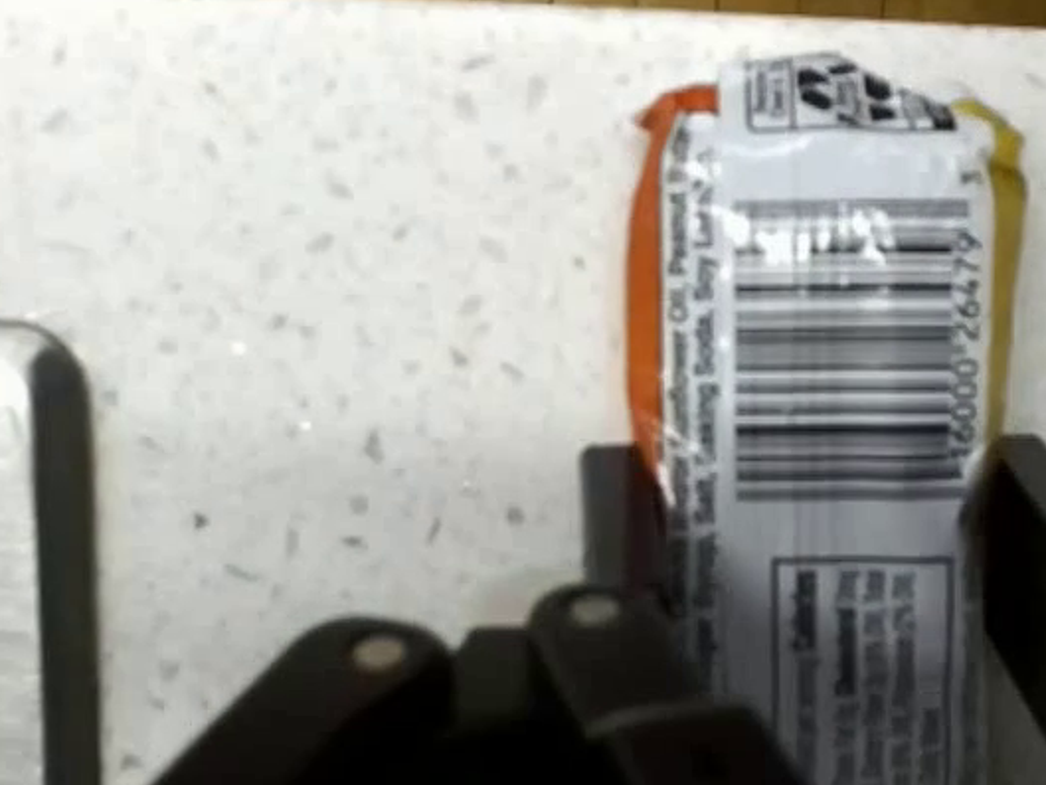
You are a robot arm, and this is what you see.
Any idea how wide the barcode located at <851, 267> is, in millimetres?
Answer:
In reality, the barcode located at <851, 267> is 26 mm wide.
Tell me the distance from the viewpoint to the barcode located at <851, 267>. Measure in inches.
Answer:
From where the picture was taken, the barcode located at <851, 267> is about 6.3 in away.
